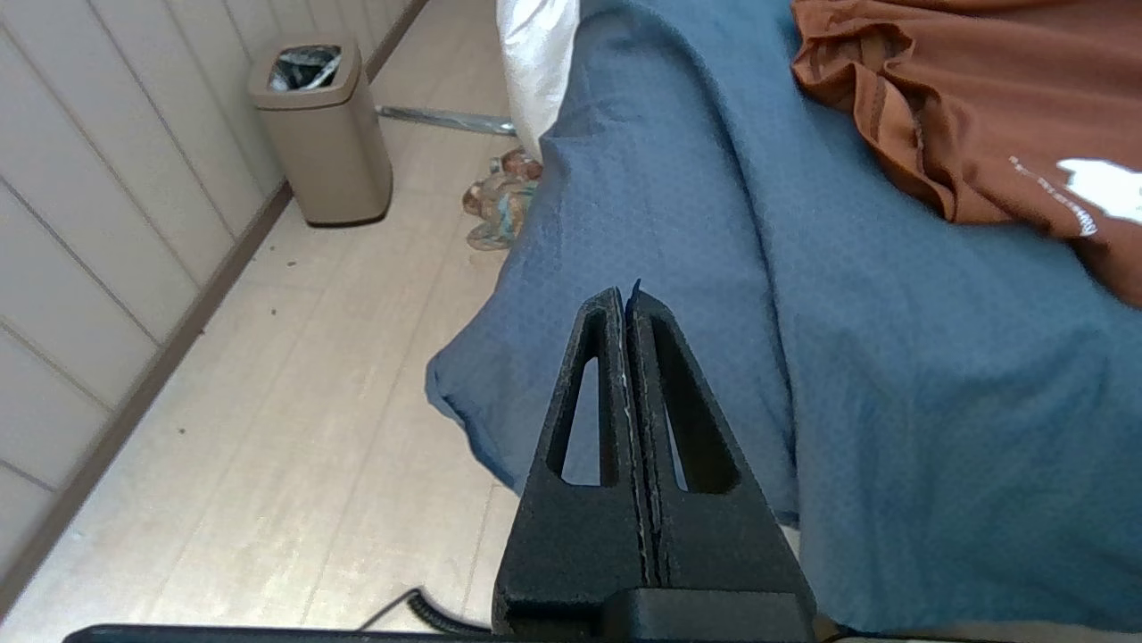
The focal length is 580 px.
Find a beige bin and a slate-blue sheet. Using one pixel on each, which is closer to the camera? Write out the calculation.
Beige bin: at (318, 119), depth ~ 107.9 cm
Slate-blue sheet: at (917, 349), depth ~ 32.3 cm
Comparison: 32.3 < 107.9
Closer: slate-blue sheet
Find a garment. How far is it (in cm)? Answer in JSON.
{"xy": [985, 86], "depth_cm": 42.3}
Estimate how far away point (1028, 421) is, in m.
0.349
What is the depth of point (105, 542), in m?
0.862
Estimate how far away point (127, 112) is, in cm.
90.6
